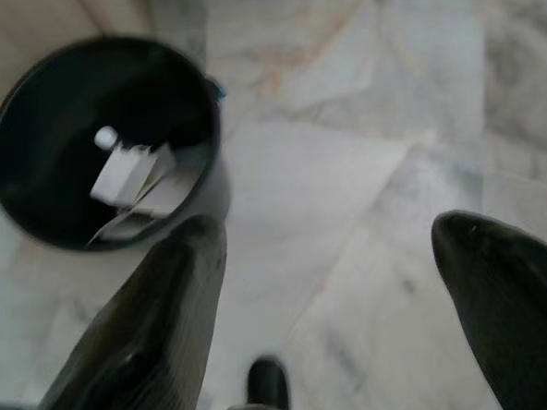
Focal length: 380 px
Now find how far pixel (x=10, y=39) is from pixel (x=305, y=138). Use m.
0.490 metres

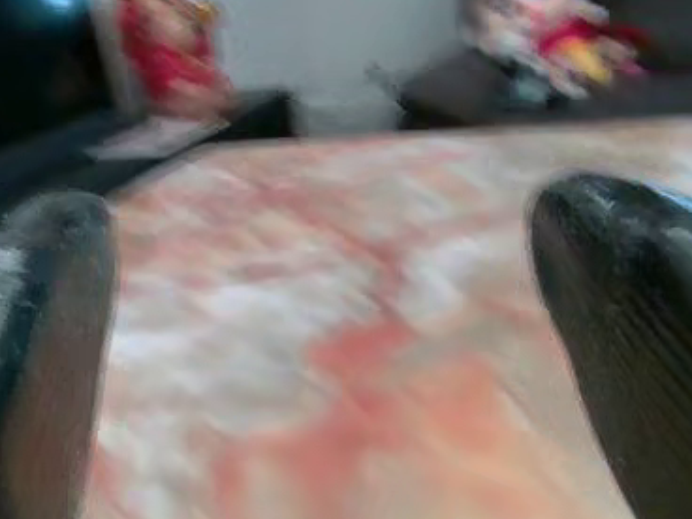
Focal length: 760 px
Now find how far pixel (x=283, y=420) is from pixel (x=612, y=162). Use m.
0.399 metres

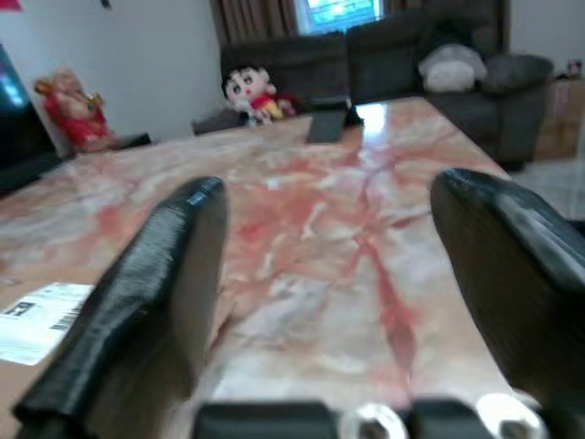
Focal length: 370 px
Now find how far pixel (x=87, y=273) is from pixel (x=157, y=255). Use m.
0.370 metres

